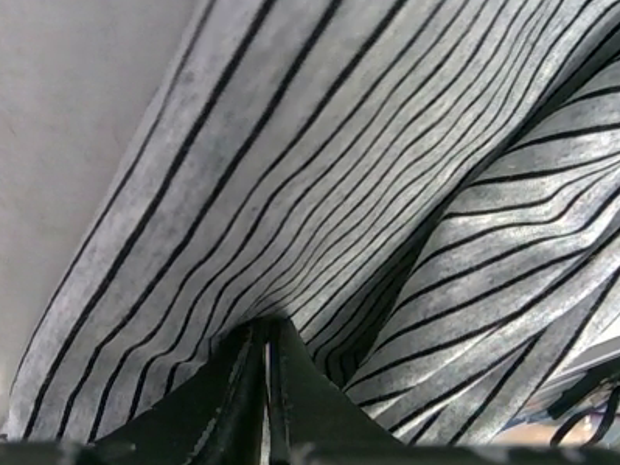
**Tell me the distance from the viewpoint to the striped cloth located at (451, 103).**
roughly 10.6 centimeters

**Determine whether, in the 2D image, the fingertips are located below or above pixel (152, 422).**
above

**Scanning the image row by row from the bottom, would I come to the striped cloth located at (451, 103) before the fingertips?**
no

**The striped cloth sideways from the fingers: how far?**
3.3 centimeters right

